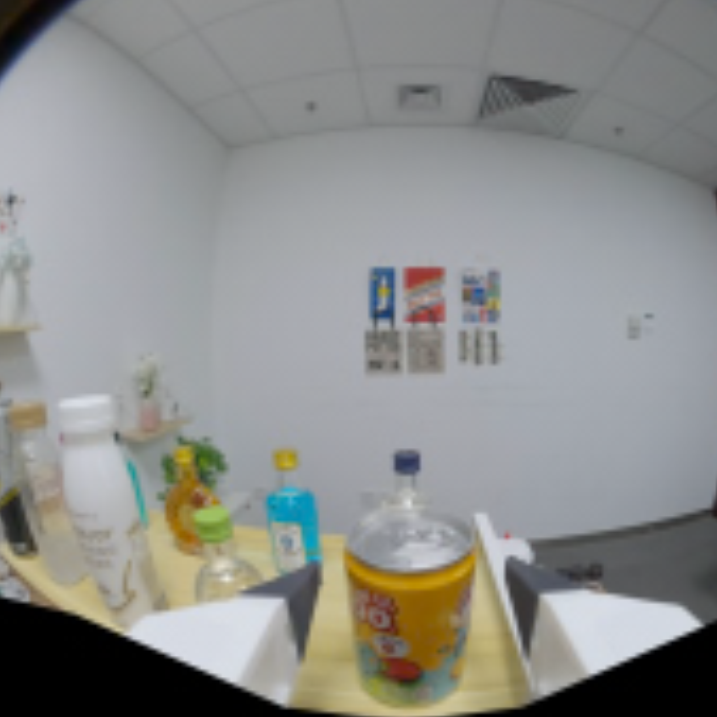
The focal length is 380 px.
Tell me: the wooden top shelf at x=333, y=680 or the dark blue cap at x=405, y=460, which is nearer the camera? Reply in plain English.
Weighing the wooden top shelf at x=333, y=680 against the dark blue cap at x=405, y=460 for camera distance, the nearer is the wooden top shelf.
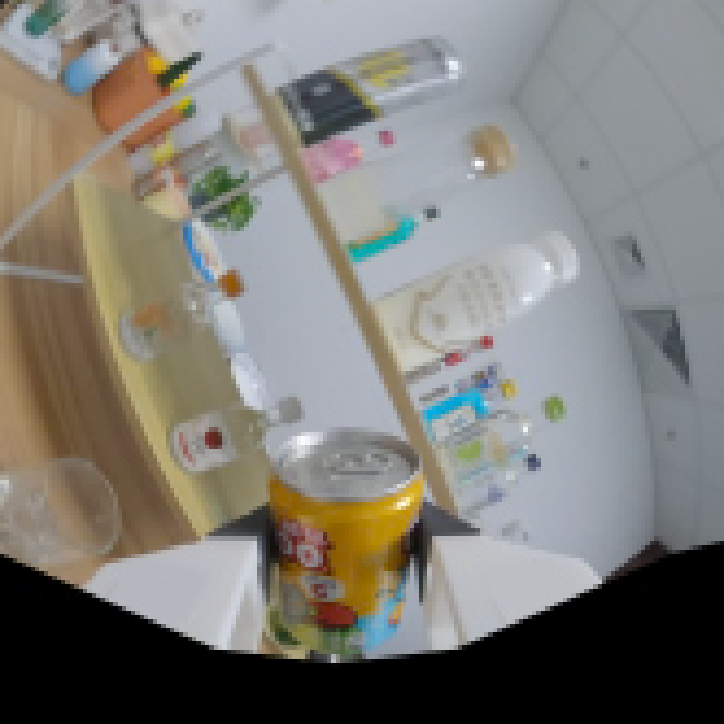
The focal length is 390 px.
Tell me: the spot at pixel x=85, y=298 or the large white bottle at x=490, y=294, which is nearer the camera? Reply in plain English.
Weighing the spot at pixel x=85, y=298 against the large white bottle at x=490, y=294 for camera distance, the nearer is the large white bottle at x=490, y=294.
